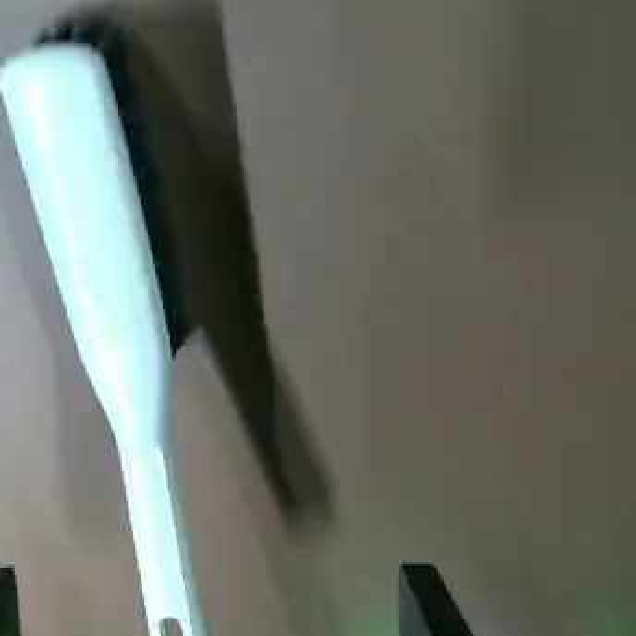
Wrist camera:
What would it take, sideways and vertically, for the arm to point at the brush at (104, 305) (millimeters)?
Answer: 48 left; 49 up
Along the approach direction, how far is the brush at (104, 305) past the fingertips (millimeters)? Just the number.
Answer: 121
